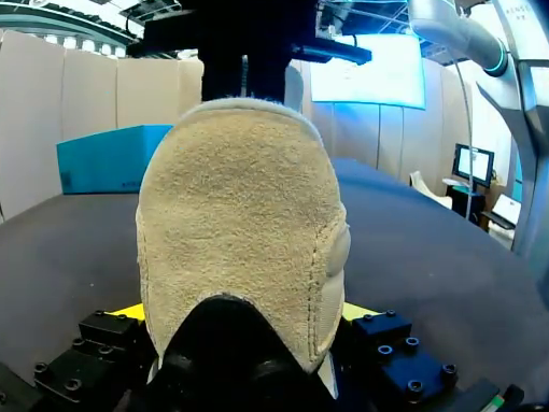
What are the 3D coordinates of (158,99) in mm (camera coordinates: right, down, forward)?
(-1323, -1286, 2229)

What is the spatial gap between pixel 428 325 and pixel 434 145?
249.7 cm

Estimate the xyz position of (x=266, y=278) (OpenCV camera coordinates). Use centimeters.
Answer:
(-0.2, 2.2, 6.8)

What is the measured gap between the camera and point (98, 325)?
0.059 m

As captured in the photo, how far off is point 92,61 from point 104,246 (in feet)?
7.847

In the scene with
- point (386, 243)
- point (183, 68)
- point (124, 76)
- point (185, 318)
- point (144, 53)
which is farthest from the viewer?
point (183, 68)

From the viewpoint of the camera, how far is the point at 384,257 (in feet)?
0.705

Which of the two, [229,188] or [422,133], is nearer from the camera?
[229,188]

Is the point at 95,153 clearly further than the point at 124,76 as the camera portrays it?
No

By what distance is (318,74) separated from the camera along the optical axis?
6.046 feet

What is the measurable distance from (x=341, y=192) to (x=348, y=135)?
1918mm

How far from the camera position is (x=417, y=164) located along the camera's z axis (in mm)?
2014

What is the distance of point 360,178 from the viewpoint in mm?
617

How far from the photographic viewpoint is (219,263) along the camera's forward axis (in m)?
0.066

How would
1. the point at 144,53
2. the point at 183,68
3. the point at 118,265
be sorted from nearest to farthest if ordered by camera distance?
the point at 144,53, the point at 118,265, the point at 183,68

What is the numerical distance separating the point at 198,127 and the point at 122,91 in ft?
9.117

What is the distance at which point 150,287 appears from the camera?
0.067 m

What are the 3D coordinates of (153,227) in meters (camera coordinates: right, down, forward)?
(-0.040, 0.007, 0.068)

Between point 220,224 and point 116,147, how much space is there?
1.491 ft

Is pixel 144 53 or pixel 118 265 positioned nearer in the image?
pixel 144 53

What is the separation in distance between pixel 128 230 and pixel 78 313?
0.156 meters

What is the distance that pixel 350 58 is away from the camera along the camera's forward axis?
0.392ft

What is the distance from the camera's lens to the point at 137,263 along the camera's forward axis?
0.601 feet
